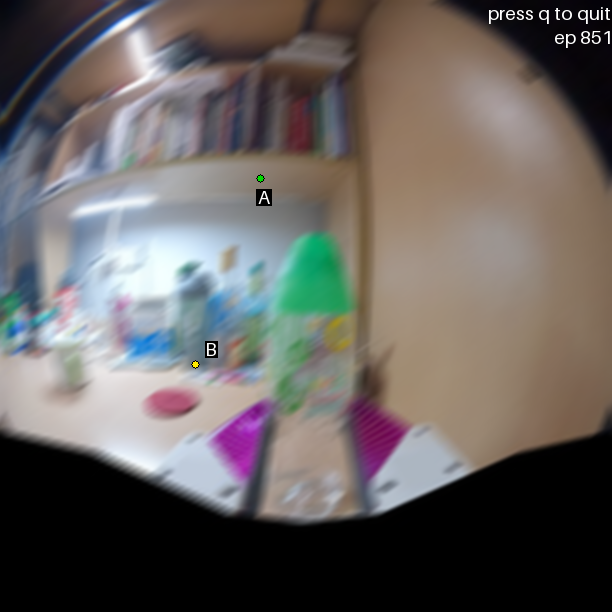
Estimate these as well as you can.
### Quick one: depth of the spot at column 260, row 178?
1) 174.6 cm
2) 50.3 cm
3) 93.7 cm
2) 50.3 cm

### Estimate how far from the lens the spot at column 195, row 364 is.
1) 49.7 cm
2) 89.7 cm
1) 49.7 cm

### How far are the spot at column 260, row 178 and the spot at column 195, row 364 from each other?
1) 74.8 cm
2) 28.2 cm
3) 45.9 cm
3) 45.9 cm

